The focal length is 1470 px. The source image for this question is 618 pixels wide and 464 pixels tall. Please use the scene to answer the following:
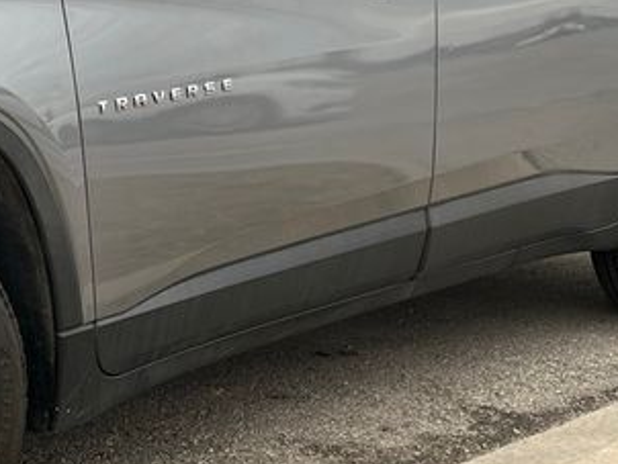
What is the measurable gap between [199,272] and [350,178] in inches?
17.8

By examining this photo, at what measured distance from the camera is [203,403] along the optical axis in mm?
3941

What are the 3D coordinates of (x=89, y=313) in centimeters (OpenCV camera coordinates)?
(-42, 16, 279)

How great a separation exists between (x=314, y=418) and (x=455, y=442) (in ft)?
1.24

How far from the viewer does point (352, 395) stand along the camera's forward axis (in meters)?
4.08

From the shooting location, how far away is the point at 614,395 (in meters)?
4.14

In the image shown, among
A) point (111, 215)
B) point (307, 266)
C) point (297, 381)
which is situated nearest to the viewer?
point (111, 215)

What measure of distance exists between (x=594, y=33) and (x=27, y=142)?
1839 millimetres

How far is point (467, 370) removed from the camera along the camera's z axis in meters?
4.34

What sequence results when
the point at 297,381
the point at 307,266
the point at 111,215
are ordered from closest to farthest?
1. the point at 111,215
2. the point at 307,266
3. the point at 297,381

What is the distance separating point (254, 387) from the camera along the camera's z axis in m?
4.08

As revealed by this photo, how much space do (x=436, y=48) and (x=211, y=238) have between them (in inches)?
30.9

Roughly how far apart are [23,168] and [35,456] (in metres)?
1.19

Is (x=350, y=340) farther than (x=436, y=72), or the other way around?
(x=350, y=340)

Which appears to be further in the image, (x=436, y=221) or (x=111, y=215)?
(x=436, y=221)

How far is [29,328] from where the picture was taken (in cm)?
276

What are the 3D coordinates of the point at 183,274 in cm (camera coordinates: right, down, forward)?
(-25, 9, 295)

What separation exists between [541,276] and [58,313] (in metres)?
2.99

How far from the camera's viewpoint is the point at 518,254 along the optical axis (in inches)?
156

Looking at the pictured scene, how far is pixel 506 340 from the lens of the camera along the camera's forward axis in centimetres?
465

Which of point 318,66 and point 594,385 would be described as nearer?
point 318,66

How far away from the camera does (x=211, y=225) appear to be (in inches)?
116

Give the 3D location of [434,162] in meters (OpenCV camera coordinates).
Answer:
(0.29, -0.16, 3.46)
